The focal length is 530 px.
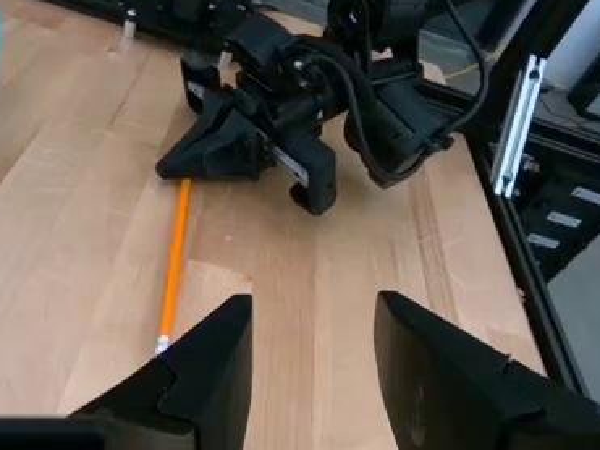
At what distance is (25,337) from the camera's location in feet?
0.915

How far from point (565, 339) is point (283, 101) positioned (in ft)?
0.988

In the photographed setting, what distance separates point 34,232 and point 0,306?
0.203ft

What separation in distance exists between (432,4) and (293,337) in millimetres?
292

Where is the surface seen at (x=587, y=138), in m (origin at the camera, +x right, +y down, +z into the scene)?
(0.373, -0.112, 0.706)

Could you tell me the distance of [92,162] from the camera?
0.397 m

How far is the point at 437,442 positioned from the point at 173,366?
4.0 cm

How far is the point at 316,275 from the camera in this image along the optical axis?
0.395 meters

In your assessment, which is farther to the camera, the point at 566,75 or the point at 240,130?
the point at 566,75

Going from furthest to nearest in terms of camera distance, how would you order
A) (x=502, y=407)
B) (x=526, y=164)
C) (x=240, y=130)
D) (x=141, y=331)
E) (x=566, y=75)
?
(x=566, y=75) > (x=526, y=164) > (x=240, y=130) > (x=141, y=331) > (x=502, y=407)

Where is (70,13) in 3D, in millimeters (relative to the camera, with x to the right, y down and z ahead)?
(-244, -224, 538)

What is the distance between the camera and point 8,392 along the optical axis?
0.836 feet

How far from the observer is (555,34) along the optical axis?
57.0 centimetres

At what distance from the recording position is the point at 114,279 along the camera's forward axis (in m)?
0.328

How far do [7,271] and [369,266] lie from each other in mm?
262

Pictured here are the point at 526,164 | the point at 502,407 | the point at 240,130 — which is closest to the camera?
the point at 502,407

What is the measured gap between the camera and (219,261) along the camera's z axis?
0.370m

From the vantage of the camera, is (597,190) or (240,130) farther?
(597,190)

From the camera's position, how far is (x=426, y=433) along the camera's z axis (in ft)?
0.268

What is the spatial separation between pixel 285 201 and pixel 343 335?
132 millimetres

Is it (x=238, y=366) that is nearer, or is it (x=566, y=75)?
(x=238, y=366)

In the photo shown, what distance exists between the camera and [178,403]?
0.062 m

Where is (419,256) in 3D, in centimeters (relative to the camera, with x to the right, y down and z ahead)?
(10.1, 2.7, 45.7)
